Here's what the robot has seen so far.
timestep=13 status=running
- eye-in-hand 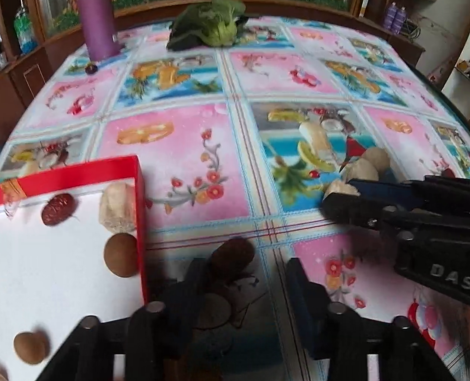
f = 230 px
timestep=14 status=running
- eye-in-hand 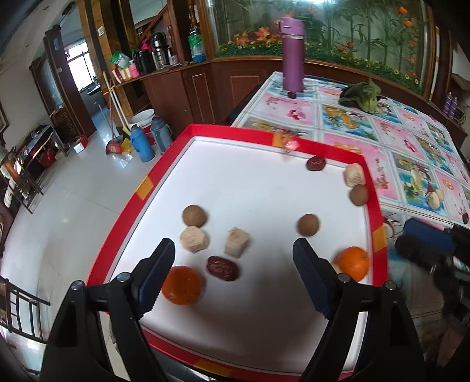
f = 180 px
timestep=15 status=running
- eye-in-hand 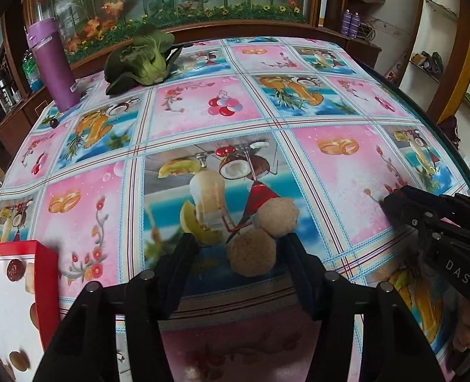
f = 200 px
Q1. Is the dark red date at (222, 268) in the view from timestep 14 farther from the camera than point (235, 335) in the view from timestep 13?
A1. Yes.

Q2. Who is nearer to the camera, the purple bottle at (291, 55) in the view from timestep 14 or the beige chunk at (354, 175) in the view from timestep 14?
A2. The beige chunk.

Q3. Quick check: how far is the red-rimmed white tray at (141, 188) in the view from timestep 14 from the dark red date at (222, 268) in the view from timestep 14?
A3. 124 mm.

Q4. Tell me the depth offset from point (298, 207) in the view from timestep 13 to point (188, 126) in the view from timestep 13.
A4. 43 mm.

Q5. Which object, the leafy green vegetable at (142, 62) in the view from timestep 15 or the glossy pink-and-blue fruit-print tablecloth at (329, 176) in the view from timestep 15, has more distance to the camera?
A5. The leafy green vegetable.

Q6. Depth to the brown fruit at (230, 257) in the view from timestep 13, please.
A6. 119 mm.

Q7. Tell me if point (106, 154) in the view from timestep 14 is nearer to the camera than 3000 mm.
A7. Yes.

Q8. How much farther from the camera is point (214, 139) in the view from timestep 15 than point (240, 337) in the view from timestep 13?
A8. 74 mm.

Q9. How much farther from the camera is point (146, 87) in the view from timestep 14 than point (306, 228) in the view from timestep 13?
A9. 1089 mm.

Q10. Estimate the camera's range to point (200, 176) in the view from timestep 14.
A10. 221 mm.

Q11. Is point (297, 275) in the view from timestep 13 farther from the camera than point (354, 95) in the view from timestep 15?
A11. No.

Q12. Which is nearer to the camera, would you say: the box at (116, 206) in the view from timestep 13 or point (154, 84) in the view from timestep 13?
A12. The box at (116, 206) in the view from timestep 13.

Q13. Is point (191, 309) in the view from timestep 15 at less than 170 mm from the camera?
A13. Yes.

